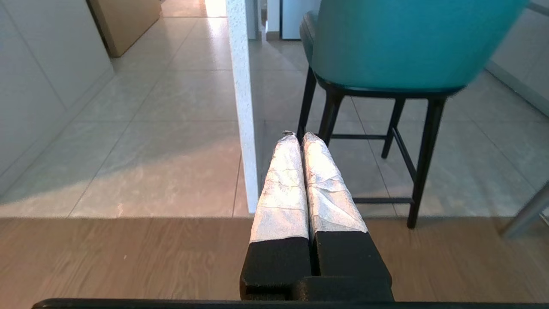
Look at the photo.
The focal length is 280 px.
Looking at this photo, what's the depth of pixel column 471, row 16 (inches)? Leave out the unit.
19.1

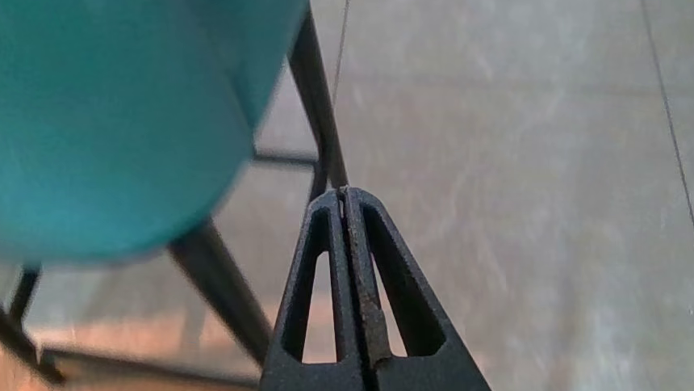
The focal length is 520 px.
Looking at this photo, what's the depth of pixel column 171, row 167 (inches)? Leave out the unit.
8.8

